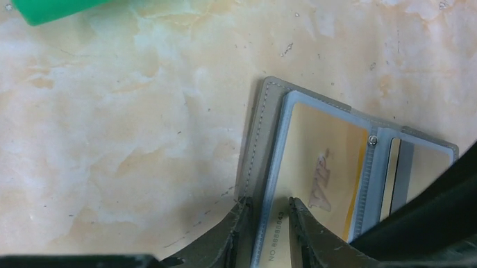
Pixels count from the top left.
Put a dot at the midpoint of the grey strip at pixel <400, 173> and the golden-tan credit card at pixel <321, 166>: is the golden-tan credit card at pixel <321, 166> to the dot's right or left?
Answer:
left
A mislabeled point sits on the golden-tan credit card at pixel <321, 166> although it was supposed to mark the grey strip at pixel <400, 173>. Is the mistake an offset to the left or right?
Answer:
left
